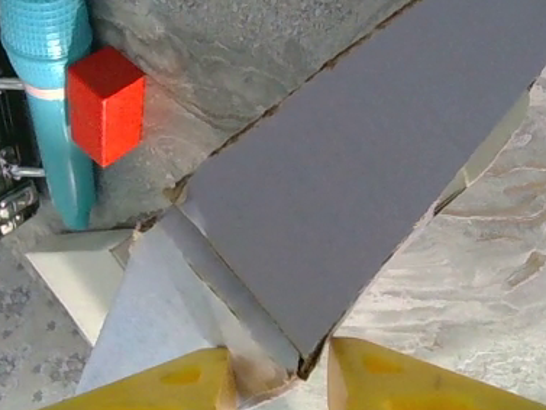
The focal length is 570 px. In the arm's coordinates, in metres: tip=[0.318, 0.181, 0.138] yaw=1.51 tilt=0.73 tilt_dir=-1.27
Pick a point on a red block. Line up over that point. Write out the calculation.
Red block: pixel (105, 81)
Spot straight below the gripper: (285, 368)
Gap right in the picture ≈ -0.201 m
Gap up in the picture ≈ -0.068 m, after correcting for the viewing angle (in raw pixels, the point is above the landing spot)
Picture right, in the arm's axes = (cos(yaw), sin(yaw)) = (cos(1.51), sin(1.51)) = (0.061, 0.998)
Picture up, in the arm's axes = (-sin(yaw), cos(yaw)) = (-0.998, 0.061)
Move = gap right × picture right + gap up × picture up = -0.201 × (0.061, 0.998) + (-0.068) × (-0.998, 0.061) = (0.056, -0.205) m
New position = tip + move = (0.318, 0.181) + (0.056, -0.205) = (0.374, -0.024) m
Length of the move = √(0.056² + (-0.205)²) = 0.213 m
Already lined up (within 0.02 m)? 0.213 ≥ 0.02, so no
